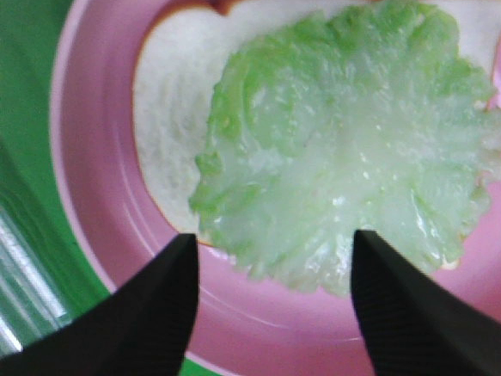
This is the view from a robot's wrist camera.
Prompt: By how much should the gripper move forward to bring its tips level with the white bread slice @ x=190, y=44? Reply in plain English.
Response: The white bread slice @ x=190, y=44: 45 millimeters.

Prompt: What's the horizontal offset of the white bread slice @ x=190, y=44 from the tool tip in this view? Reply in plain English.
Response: Close to 27 millimeters left.

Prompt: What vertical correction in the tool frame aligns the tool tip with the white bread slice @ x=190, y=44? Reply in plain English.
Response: I'd say 55 millimeters up.

